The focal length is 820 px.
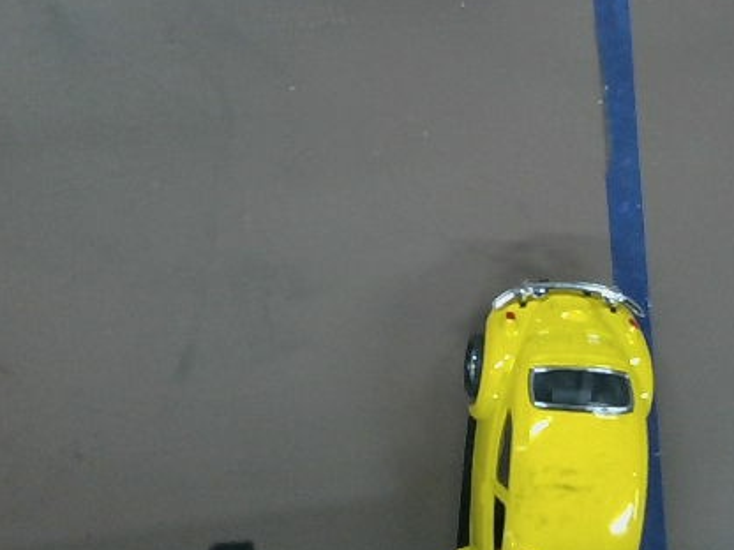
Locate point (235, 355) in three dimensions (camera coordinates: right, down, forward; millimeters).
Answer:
(-35, 22, 226)

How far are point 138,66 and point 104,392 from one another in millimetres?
87

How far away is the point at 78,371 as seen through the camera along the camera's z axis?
0.742 feet

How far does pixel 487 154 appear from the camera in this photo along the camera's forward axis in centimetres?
22.0

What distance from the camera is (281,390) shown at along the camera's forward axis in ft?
0.748

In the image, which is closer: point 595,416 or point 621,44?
point 595,416

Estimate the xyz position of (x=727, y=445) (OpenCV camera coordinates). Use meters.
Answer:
(0.105, 0.050, 0.233)

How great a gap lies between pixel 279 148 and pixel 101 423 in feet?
0.289

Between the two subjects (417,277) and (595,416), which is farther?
(417,277)

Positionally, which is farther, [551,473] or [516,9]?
[516,9]

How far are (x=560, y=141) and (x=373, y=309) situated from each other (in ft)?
0.225

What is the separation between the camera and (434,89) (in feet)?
0.713

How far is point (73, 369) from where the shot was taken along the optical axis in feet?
0.741

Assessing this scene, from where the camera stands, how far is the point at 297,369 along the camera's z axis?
0.745ft

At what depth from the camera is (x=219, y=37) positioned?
21.5cm

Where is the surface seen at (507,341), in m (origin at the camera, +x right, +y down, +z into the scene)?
(0.035, 0.017, 0.205)

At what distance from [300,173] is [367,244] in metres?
0.026

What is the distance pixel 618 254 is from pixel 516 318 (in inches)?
1.57

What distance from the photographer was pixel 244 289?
224mm

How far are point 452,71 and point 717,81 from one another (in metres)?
0.074

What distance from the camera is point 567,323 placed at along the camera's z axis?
0.205 metres
